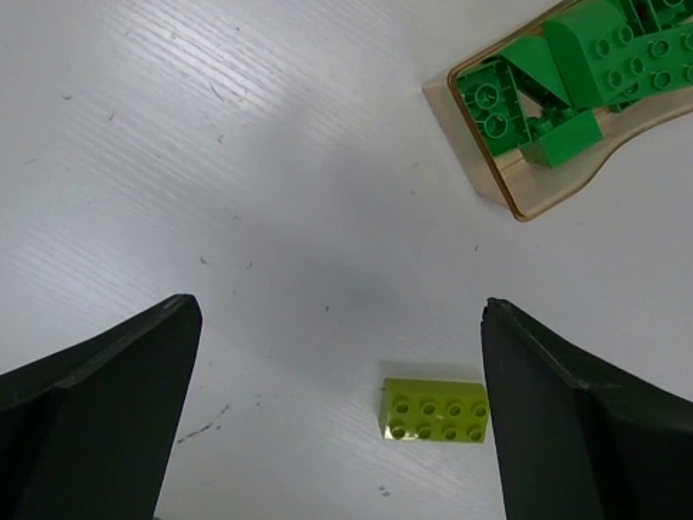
Depth-wise, along the approach, the smaller lime brick located at (421,411) lies in front of the fingers by 5.3 cm.
The side offset from the fingertips to the smaller lime brick located at (421,411) works out to 4.5 cm right.
